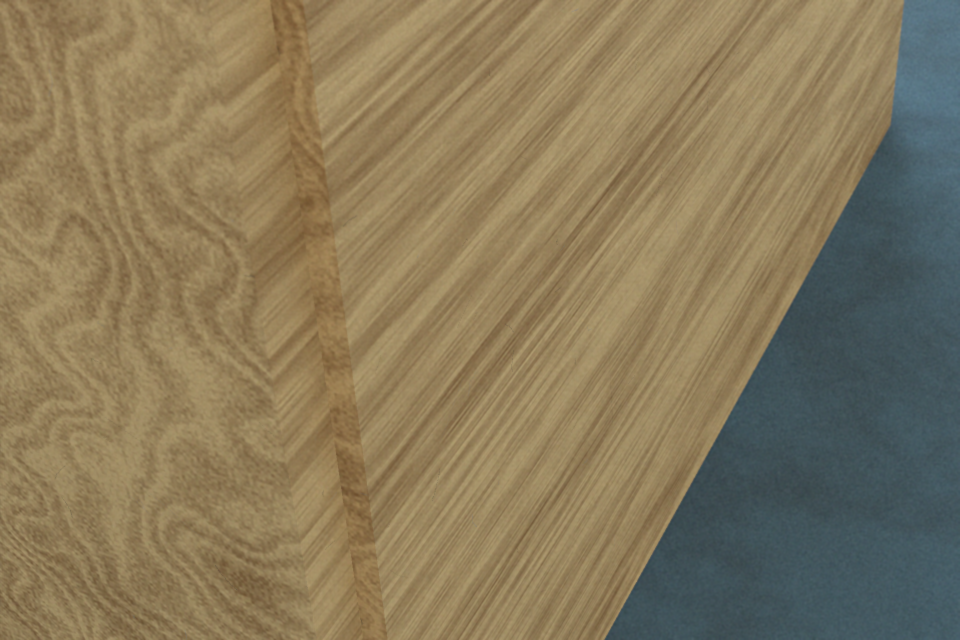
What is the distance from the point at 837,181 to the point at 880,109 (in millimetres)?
38

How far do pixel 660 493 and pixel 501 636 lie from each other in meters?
0.068

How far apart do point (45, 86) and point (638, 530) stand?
0.156 meters

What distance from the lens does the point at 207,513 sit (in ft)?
0.562

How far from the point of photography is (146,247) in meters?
0.151

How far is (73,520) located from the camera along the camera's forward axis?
0.184 metres

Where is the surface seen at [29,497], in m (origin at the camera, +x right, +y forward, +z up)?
(-0.053, 0.186, -0.021)

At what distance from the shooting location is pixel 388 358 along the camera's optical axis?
0.168 meters

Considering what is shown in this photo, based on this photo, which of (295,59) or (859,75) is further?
(859,75)

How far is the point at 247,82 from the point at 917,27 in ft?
1.143

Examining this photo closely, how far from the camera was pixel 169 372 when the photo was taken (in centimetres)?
16.0

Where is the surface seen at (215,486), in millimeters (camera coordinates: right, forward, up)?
(-28, 168, -18)

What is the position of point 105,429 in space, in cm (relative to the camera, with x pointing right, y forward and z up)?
(-4.1, 17.1, -1.2)

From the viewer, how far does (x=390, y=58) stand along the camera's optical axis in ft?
0.503

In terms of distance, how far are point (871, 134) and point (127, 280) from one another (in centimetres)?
26.7

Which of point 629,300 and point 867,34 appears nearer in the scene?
point 629,300

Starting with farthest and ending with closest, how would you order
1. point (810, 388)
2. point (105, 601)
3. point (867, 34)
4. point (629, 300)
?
point (867, 34) > point (810, 388) > point (629, 300) > point (105, 601)

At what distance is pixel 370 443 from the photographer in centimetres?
16.9

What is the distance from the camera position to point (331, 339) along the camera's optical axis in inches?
6.28

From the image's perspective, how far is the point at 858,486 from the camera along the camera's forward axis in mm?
296

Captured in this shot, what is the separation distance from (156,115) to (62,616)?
84 mm

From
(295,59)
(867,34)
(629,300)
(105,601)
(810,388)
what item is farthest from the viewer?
(867,34)
